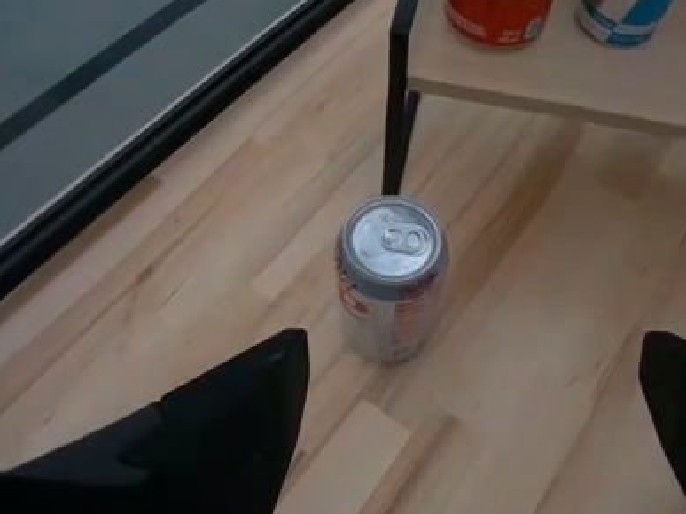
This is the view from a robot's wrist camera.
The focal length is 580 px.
Can you tell how far the spot at pixel (346,264) is from the camera? I need it in cm.
approx. 31.4 centimetres
Can you tell how far the spot at pixel (75,284) is from the camera? I need it in cm.
approx. 45.0 centimetres
Can you tell how far the spot at pixel (381,270) is from the camera? I need it in cm.
approx. 30.7 centimetres
Can you tell how far the spot at pixel (73,397) is from the camera? I need it in cm.
approx. 40.9 centimetres
Can you tell how far the spot at pixel (548,392) is from the camera? I need it in cm.
approx. 38.8 centimetres
Can you tell how far the spot at pixel (585,162) is from the camera? I need it in cm.
approx. 48.0 centimetres
